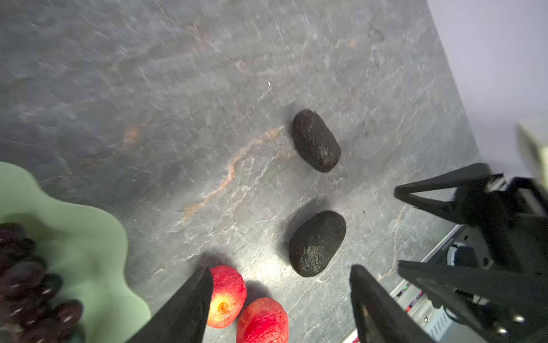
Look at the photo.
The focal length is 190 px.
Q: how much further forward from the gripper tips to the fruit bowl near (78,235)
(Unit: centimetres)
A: 6.1 centimetres
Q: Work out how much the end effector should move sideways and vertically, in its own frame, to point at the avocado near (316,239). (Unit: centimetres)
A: 5.0 centimetres right, 8.6 centimetres down
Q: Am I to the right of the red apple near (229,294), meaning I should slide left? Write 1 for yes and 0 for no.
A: 1
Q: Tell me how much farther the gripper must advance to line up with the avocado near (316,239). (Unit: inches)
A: 4.3 inches
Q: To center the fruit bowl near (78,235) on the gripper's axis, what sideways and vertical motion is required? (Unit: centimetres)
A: 16.3 centimetres left, 3.0 centimetres down
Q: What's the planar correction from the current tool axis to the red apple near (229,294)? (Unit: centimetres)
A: 4.5 centimetres left, 9.8 centimetres down
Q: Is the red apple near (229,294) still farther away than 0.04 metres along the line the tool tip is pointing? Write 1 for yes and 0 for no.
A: 1
